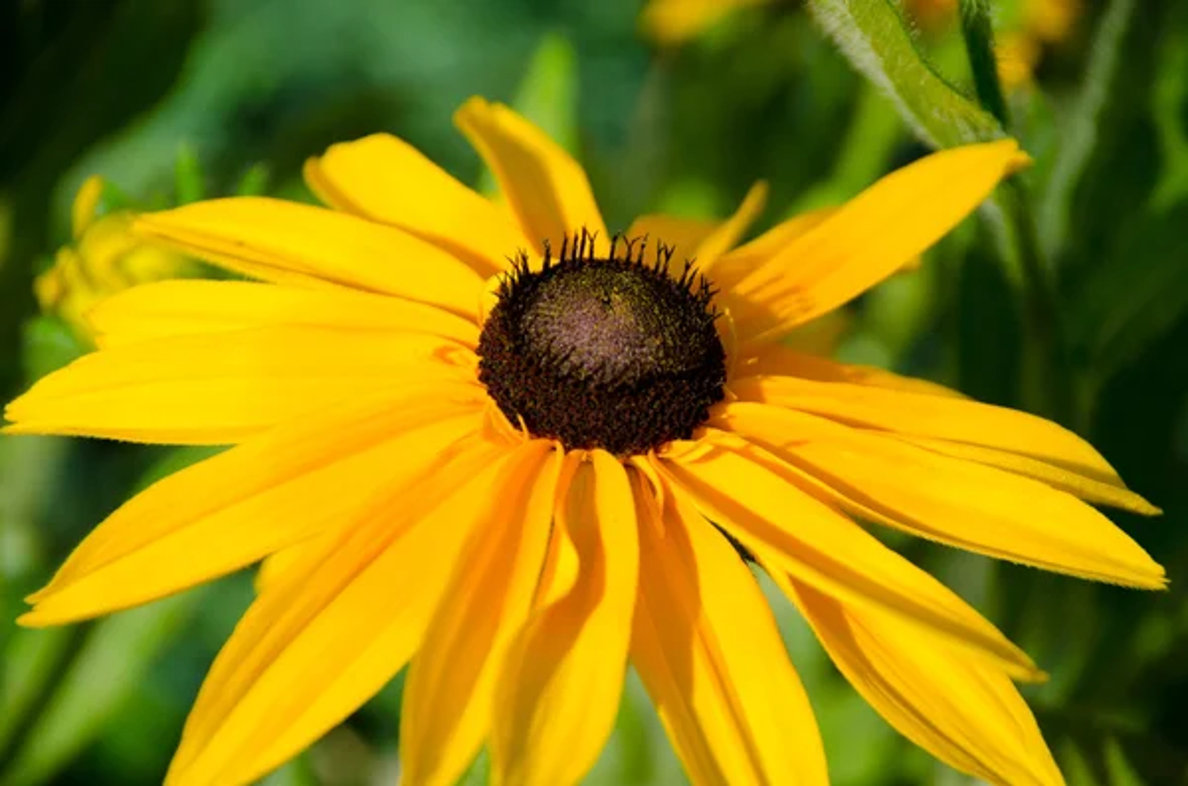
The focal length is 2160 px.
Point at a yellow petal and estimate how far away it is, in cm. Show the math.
Position in the image: (250, 503)
Endpoints: (24, 618), (476, 404)
Span in the image = sqrt((476 - 24)^2 + (618 - 404)^2) = 500 px
Physical span ≈ 4.0 cm
Depth = focal length * physical span / span in the image = 2160 * 4.0 / 500 = 17.3 cm
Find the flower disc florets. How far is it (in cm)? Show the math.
Position in the image: (604, 349)
Endpoints: (484, 333), (725, 363)
Span in the image = sqrt((725 - 484)^2 + (363 - 333)^2) = 243 px
Physical span ≈ 2.0 cm
Depth = focal length * physical span / span in the image = 2160 * 2.0 / 243 = 17.8 cm
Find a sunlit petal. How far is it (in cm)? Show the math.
Position in the image: (945, 497)
Endpoints: (715, 418), (1163, 573)
Span in the image = sqrt((1163 - 715)^2 + (573 - 418)^2) = 474 px
Physical span ≈ 3.8 cm
Depth = focal length * physical span / span in the image = 2160 * 3.8 / 474 = 17.3 cm
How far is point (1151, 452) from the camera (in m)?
0.249
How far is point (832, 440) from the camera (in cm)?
18.1
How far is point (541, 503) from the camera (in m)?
0.173
